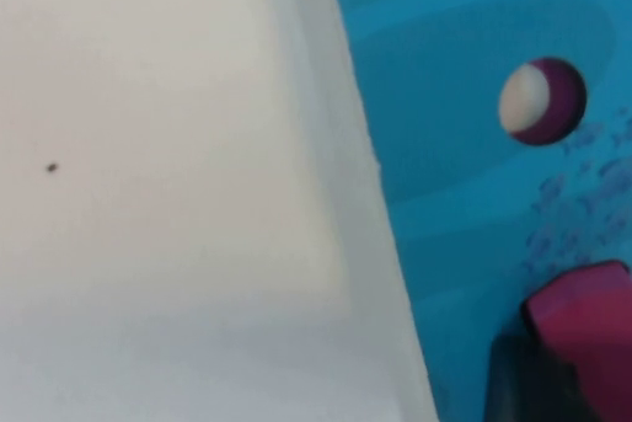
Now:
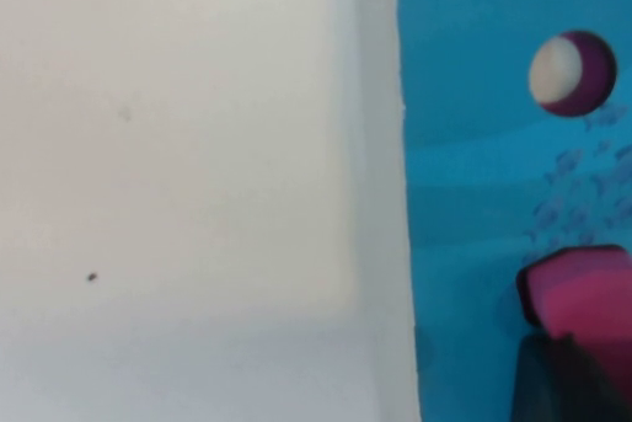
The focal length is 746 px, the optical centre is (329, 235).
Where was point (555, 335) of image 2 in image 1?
moved
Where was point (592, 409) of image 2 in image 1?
on the gripper
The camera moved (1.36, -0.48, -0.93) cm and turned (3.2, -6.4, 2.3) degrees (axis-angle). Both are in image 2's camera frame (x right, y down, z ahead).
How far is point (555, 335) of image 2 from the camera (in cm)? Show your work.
Match in image 1: it moved, so can't triangulate
Depth by eye ~ 10.9 cm
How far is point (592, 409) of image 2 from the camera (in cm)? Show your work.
Match in image 1: it moves with the camera, so can't triangulate
Depth by eye ~ 8.7 cm
